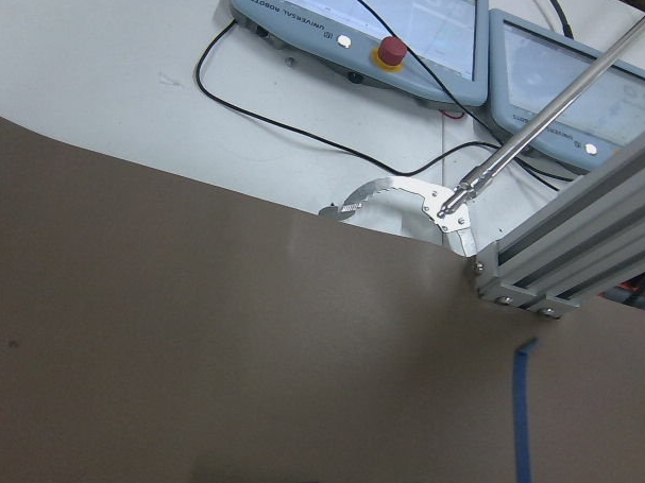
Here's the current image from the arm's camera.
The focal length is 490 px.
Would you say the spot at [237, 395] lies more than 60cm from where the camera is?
no

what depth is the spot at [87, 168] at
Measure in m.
0.291m

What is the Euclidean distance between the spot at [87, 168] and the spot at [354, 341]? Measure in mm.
188mm

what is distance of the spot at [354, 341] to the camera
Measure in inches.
11.7in

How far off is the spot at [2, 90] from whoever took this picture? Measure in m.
0.416m

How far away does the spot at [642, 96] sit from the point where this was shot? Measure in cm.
68.8cm

